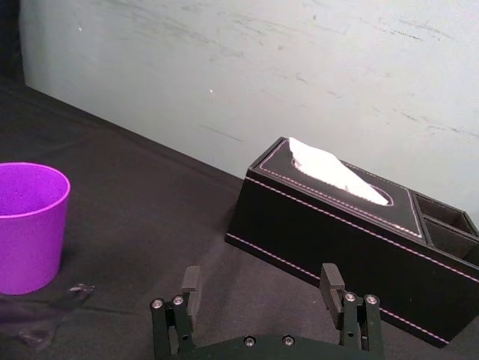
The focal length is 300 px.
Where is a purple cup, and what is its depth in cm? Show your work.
Location: (34, 189)
Edge pixels: (35, 163), (35, 289)
Apparent span = 289 - 163 = 126 px
Physical span ≈ 9.4 cm
Depth = focal length * physical span / apparent span = 300 * 9.4 / 126 = 22.4 cm
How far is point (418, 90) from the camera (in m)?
0.539
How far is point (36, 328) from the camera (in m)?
0.199
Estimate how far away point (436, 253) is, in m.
0.245
